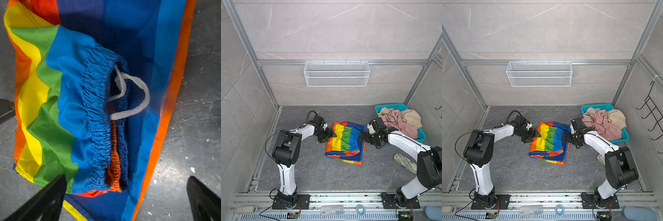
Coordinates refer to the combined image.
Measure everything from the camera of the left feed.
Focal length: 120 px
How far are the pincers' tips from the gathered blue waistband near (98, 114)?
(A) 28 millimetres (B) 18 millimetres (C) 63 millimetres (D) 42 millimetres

(C)

